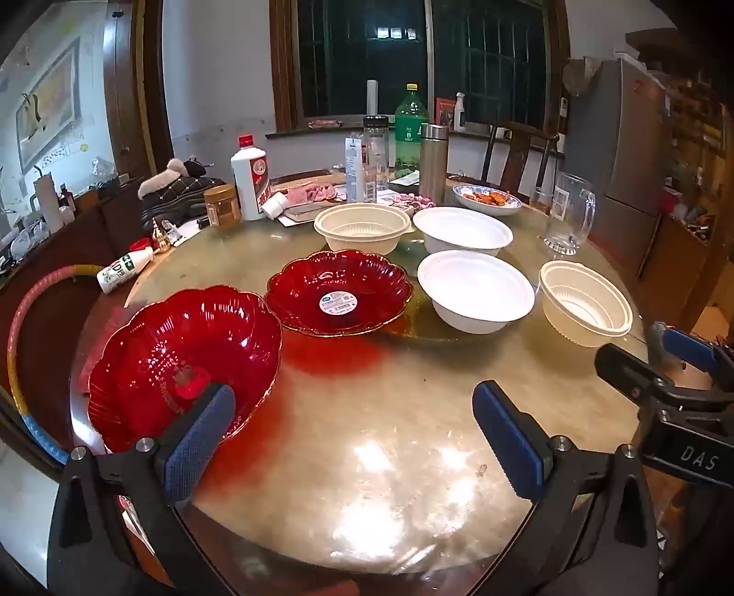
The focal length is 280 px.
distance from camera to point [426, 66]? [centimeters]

128.3 cm, roughly.

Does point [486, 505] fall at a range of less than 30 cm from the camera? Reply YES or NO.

YES.

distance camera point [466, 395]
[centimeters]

The camera is 26.5 cm from point [466, 395].

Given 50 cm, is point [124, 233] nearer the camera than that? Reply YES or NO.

NO.

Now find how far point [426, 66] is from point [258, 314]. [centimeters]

approx 188.6 cm

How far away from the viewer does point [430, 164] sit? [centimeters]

Depth: 58.2 cm.

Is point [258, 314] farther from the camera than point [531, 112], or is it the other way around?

point [531, 112]

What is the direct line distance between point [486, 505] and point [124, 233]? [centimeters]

About 166.0 cm apart.

